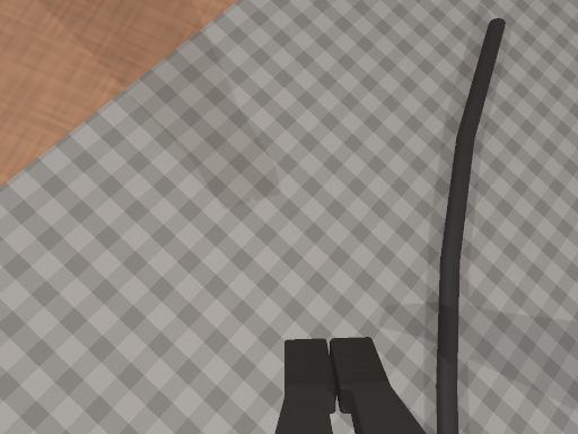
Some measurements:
| pixel column 154, row 354 left/right of gripper | Left |
| pixel column 241, row 95 left/right of gripper | Left |
| lateral correction for pixel column 300, row 309 | Left 0.005 metres |
| pixel column 154, row 354 along-axis offset from the fingertips | 0.019 metres |
| wrist cam up-down from the gripper's centerline to pixel column 241, row 95 | Up 0.065 metres |
| pixel column 300, row 309 depth along approach from the jaw tips | 0.030 metres |
